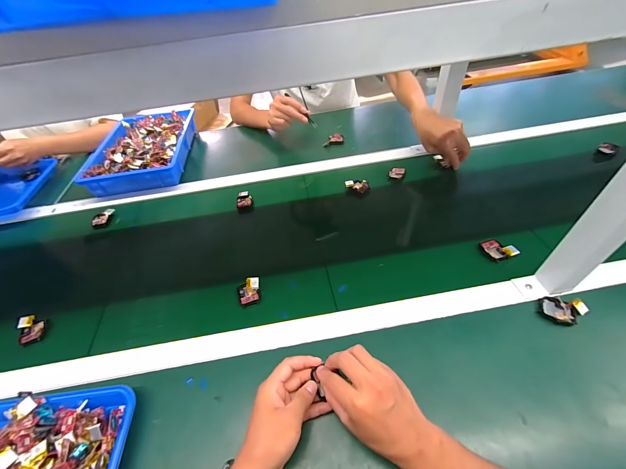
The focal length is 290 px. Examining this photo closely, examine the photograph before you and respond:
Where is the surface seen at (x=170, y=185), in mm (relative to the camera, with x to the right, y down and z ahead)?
(-360, -124, 737)

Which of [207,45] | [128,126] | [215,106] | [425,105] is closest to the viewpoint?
[207,45]

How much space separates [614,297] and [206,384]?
23.99 inches

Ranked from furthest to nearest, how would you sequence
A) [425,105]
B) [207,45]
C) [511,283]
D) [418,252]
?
[425,105]
[418,252]
[511,283]
[207,45]

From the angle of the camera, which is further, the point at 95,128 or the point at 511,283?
the point at 95,128

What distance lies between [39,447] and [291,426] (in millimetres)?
312

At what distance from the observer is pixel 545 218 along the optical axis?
545mm

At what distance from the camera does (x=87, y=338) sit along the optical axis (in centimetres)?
48.3

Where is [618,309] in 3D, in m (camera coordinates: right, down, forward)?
(0.441, 0.108, 0.428)

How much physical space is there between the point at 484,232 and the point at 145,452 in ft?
2.40

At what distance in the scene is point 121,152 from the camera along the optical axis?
0.75 meters

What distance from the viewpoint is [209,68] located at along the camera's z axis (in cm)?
20.2

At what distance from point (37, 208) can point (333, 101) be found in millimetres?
881

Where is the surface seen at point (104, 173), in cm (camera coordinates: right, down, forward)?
(-52.7, -15.4, 73.1)

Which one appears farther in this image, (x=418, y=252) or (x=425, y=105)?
(x=425, y=105)

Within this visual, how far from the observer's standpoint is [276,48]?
0.20m

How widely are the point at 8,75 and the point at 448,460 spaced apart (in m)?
0.48

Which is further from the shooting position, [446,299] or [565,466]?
[446,299]

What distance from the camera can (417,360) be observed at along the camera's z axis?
42.0cm

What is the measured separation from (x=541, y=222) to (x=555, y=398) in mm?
312

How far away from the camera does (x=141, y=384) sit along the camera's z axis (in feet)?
1.40

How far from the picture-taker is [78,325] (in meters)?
0.50

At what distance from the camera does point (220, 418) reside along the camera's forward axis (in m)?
0.40
